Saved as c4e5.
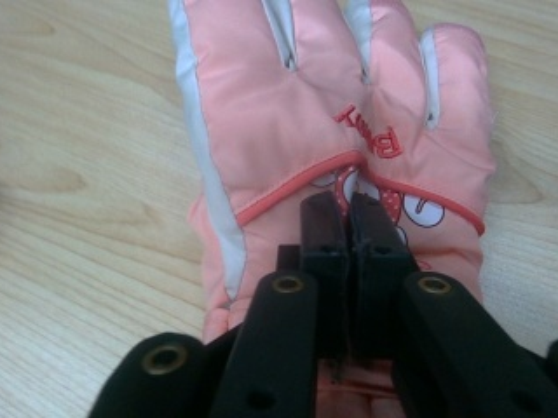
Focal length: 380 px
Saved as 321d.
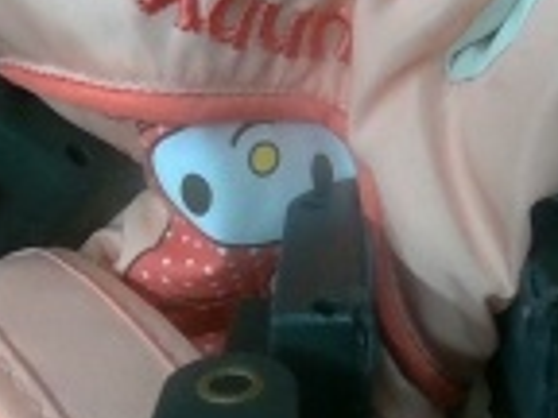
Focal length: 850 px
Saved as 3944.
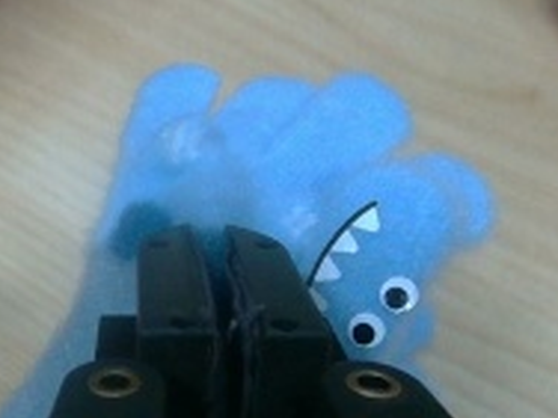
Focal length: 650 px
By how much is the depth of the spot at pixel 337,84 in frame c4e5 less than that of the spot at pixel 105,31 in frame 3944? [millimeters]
153
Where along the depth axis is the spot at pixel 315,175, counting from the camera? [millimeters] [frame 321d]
100
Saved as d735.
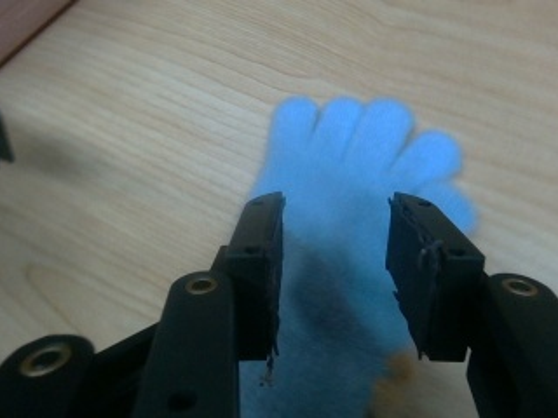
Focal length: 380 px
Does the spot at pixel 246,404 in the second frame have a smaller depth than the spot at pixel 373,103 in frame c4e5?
Yes.
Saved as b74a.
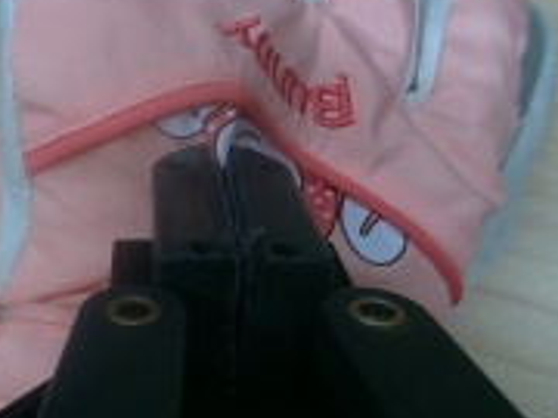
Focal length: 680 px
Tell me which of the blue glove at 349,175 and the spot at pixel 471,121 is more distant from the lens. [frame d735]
spot at pixel 471,121
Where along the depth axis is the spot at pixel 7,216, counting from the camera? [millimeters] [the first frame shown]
156
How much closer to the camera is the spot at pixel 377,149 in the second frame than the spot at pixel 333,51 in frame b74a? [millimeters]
32
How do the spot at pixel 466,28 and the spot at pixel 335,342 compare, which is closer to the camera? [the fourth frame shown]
spot at pixel 335,342
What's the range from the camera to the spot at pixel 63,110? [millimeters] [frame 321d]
107
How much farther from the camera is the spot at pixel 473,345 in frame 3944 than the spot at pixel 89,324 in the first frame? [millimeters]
67
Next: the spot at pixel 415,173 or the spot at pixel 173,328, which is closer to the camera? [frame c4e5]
spot at pixel 415,173
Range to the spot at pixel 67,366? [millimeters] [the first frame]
131
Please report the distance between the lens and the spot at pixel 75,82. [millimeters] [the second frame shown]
100
